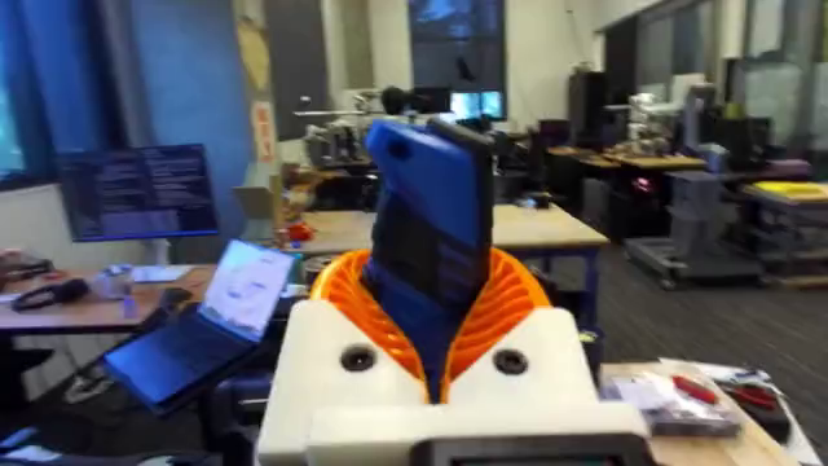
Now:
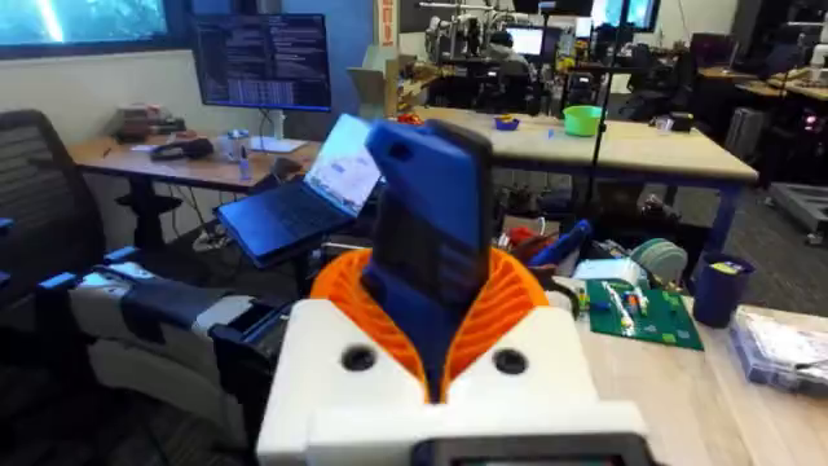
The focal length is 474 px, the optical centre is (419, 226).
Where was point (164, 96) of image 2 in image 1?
[25, 238]
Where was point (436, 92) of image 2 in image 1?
[323, 195]
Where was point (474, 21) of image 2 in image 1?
[348, 129]
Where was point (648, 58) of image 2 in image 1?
[508, 143]
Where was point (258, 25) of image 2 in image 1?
[133, 159]
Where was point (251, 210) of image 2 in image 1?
[143, 353]
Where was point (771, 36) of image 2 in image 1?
[600, 117]
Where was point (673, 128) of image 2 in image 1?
[536, 206]
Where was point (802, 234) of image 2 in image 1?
[659, 282]
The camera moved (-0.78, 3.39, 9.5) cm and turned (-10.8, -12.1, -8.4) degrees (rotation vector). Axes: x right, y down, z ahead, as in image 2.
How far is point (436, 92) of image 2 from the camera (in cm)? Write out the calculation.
In image 1: (323, 195)
Lens distortion: small
With the camera's turn undone = (323, 195) rotated by (10.8, 12.1, 8.4) degrees = (435, 98)
Parallax in y = 98 - 92 = 6 px, too small to triangulate
Estimated depth ≈ 421.3 cm
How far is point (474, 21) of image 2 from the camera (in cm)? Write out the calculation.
In image 1: (348, 129)
Lens distortion: small
With the camera's turn undone = (348, 129) rotated by (10.8, 12.1, 8.4) degrees = (470, 29)
Parallax in y = 29 - 21 = 8 px, too small to triangulate
Estimated depth ≈ 495.6 cm
